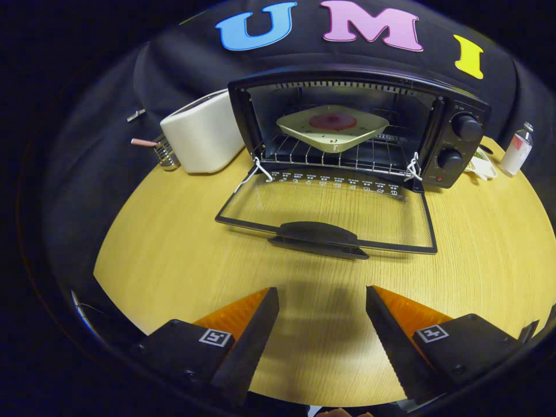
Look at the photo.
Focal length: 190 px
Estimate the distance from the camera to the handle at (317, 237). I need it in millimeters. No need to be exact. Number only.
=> 172
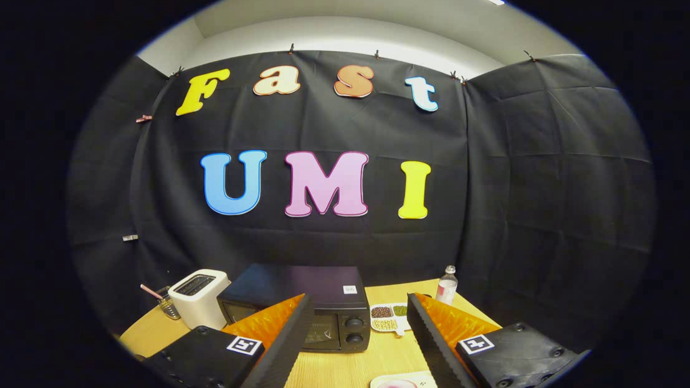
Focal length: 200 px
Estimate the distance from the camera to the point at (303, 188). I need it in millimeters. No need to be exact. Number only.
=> 855
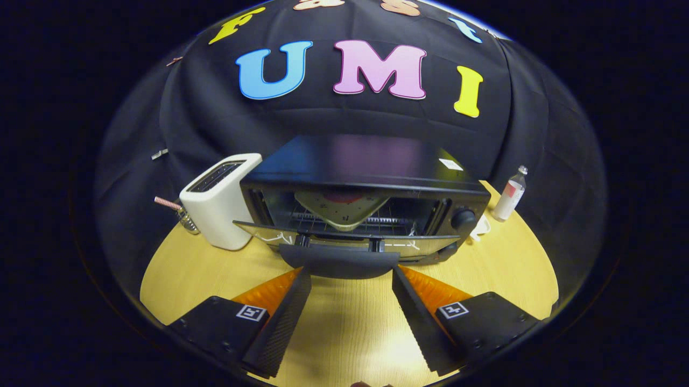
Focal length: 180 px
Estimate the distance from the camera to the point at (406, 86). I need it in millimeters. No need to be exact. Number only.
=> 514
